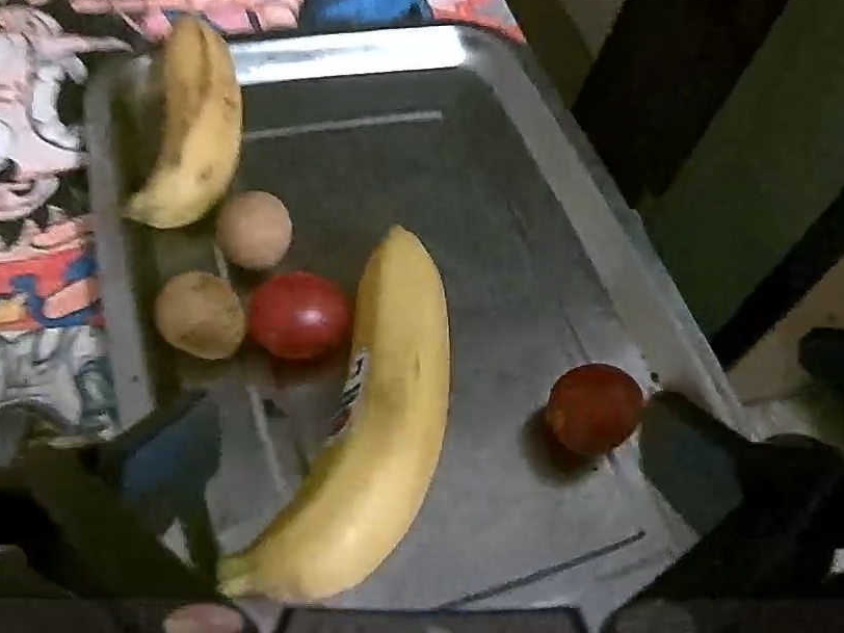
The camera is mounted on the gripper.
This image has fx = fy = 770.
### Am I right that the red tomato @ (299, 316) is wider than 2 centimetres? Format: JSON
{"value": true}

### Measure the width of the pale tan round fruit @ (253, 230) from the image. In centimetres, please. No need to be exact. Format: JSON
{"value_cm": 3}

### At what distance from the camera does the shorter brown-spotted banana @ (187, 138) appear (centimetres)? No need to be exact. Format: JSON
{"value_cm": 27}

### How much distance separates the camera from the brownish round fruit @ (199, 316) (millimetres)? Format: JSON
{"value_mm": 231}

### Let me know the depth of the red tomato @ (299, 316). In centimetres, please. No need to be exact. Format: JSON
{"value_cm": 24}

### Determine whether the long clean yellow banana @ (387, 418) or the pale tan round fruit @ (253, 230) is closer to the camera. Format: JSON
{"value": "long clean yellow banana"}

